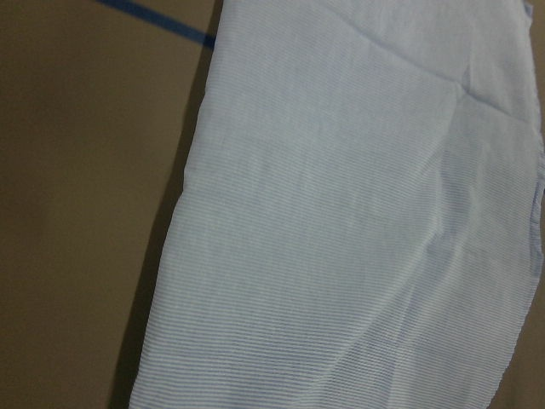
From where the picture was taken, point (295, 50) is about 278 millimetres away.
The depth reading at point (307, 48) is 282 millimetres.
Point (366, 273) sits 294 millimetres from the camera.
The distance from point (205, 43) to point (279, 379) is 227 millimetres.
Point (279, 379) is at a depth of 265 millimetres.
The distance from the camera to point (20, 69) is 219 millimetres.
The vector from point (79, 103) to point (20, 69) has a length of 34 millimetres.
